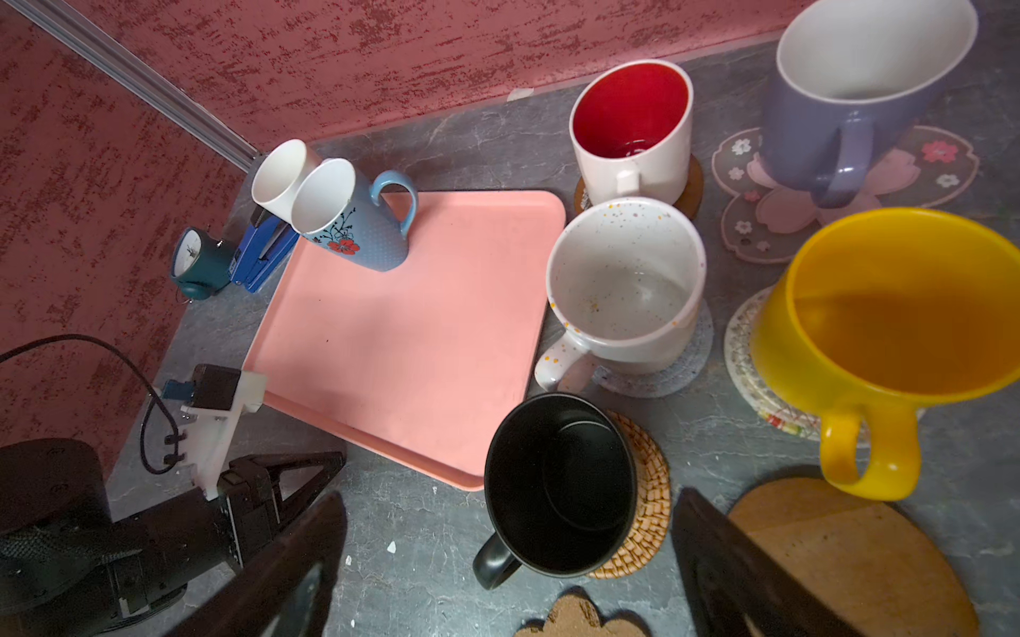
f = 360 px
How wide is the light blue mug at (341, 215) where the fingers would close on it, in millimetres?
around 80 mm
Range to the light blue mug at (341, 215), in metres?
around 0.331 m
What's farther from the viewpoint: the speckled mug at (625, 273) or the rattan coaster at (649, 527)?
the speckled mug
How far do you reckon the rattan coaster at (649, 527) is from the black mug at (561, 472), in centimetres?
around 6.6 cm
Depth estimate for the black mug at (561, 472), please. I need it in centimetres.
around 26.7 cm
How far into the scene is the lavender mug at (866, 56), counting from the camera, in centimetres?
around 23.7 cm
